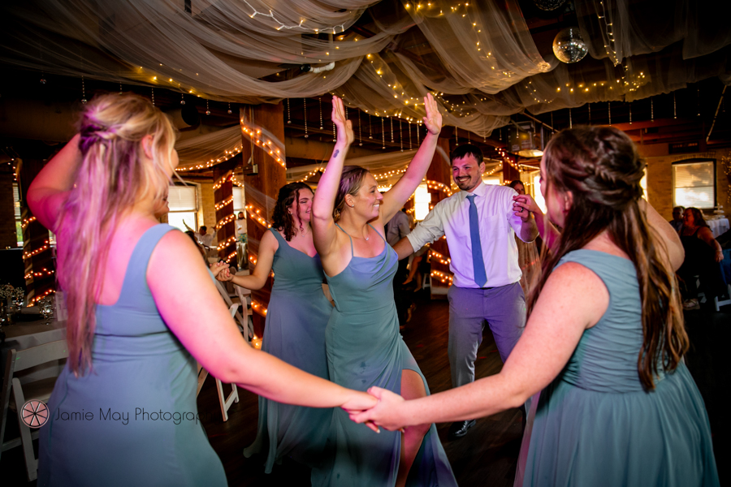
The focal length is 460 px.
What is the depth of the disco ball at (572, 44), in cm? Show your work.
Edge pixels: (570, 27), (570, 63)
Actual size ≈ 28.2 cm
Apparent size = 63 - 27 = 36 px
Distance from the camera = focal length · actual size / apparent size = 460 · 28.2 / 36 = 360.3 cm
